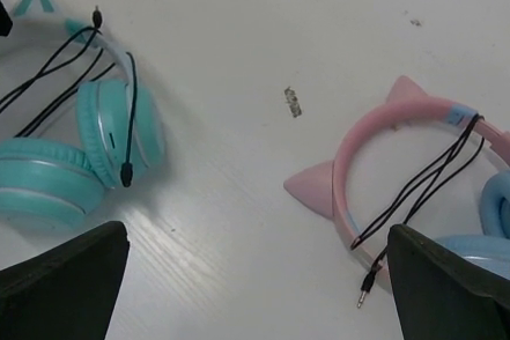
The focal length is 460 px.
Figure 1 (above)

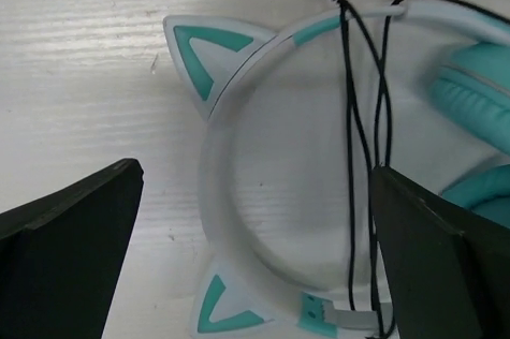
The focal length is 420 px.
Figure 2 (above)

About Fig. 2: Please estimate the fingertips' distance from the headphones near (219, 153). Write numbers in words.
three inches
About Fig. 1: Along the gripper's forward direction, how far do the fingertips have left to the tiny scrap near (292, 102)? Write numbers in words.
ten inches
